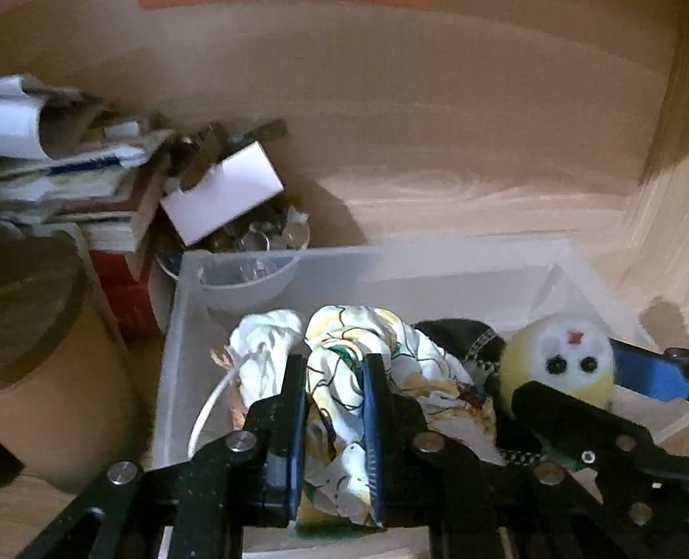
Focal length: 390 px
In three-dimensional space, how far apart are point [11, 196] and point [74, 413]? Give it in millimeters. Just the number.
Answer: 111
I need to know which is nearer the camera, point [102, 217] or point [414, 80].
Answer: point [102, 217]
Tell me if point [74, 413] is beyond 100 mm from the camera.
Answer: yes
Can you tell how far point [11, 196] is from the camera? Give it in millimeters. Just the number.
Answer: 138
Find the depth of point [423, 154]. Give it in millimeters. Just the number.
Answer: 311
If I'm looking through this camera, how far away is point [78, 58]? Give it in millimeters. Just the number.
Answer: 198
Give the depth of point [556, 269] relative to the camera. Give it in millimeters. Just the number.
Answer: 255
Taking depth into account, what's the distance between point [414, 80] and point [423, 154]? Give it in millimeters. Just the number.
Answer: 65
